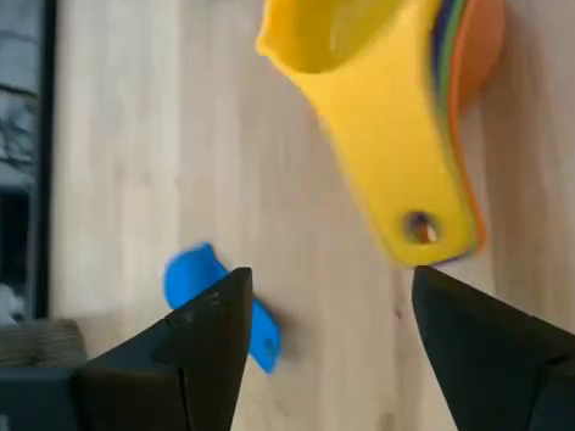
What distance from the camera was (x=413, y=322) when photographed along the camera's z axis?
18.1 cm

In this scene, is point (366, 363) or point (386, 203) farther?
point (366, 363)

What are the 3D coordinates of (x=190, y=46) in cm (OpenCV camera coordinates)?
(-7.9, -13.8, 32.4)

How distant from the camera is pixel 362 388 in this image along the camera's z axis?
0.645ft

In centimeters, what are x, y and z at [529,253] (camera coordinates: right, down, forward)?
(9.4, 1.5, 15.1)

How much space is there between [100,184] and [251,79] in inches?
9.53

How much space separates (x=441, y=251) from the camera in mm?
128

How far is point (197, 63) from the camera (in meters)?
0.315

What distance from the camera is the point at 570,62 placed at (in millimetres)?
146

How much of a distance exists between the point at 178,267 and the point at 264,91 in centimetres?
13.5

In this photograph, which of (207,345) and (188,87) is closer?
(207,345)

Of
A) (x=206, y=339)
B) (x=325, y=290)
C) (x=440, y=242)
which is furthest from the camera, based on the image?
(x=325, y=290)

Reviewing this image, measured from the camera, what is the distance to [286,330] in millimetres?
234

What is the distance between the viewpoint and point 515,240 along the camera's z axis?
6.09 inches

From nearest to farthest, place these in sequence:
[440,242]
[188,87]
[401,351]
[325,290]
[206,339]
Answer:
1. [206,339]
2. [440,242]
3. [401,351]
4. [325,290]
5. [188,87]

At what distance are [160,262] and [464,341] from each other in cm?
29.4

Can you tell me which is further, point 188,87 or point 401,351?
point 188,87

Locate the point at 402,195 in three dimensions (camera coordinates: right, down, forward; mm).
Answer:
(39, -7, 131)

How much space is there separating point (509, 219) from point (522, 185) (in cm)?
1.4

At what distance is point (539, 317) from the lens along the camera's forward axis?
14.7cm

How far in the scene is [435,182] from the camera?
0.406 ft

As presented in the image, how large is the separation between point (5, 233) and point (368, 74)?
2.727 meters

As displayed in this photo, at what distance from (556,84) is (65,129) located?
53.3 centimetres
